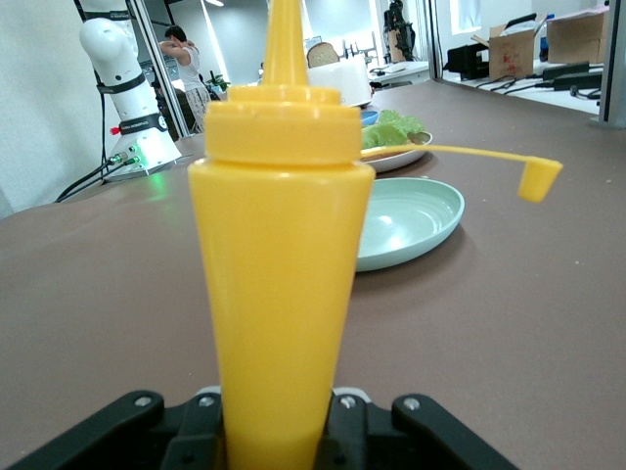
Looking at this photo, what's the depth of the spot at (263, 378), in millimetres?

93mm

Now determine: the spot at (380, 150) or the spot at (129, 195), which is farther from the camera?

The spot at (129, 195)

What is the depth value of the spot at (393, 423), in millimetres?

104mm

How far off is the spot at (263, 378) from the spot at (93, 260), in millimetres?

522mm

